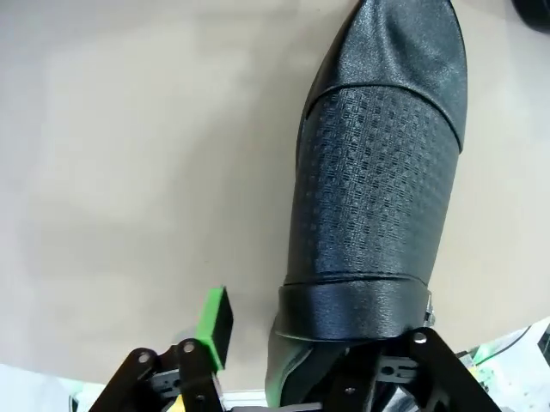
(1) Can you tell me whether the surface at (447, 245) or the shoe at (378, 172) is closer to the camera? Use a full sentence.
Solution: In this photo, of the surface at (447, 245) and the shoe at (378, 172), the one closer to the camera is the shoe at (378, 172).
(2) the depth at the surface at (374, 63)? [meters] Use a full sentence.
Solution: From the viewpoint of this photo, the surface at (374, 63) is 0.115 metres away.
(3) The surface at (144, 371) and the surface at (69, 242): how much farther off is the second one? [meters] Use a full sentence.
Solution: The additional distance from the camera to the surface at (69, 242), beyond the surface at (144, 371), is 0.087 metres.
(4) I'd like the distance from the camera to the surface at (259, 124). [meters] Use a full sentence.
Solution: The camera sees the surface at (259, 124) at a depth of 0.155 metres.
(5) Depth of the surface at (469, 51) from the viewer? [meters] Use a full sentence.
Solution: The surface at (469, 51) has a depth from the camera of 0.141 metres.
